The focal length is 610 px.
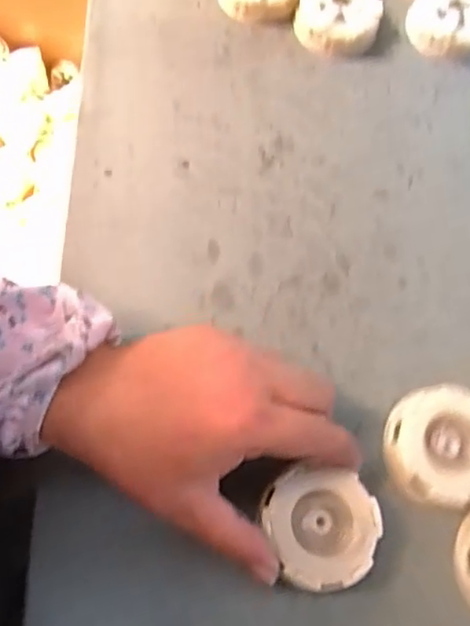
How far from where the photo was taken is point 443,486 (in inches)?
13.13

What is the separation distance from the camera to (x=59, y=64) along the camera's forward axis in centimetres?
110.3

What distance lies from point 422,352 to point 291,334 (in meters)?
0.081

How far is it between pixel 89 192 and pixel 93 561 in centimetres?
21.9

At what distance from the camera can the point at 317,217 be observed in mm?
407

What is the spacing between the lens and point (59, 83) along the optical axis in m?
1.131

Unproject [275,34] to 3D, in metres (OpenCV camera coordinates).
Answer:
(0.032, -0.216, 0.457)

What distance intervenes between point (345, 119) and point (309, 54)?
69 millimetres

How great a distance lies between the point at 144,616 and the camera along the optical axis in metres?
0.315

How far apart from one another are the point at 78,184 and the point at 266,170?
5.02 inches

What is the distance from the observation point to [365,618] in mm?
328

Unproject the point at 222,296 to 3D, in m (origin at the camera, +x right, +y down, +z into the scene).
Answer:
(-0.008, -0.010, 0.375)

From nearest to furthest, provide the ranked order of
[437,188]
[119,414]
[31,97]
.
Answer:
[119,414]
[437,188]
[31,97]

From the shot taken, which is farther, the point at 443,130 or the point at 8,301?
the point at 443,130

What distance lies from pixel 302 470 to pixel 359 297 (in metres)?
0.119

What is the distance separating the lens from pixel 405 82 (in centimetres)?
44.0

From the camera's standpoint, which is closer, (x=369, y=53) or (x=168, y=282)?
(x=168, y=282)

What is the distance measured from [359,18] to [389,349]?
251 mm

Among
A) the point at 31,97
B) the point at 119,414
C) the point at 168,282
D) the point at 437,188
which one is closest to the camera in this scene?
the point at 119,414

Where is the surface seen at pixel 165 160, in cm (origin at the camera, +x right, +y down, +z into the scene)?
(-4.7, -10.4, 40.7)

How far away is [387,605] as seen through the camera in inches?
13.01

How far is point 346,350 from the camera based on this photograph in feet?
1.232

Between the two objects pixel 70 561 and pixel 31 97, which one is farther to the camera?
pixel 31 97
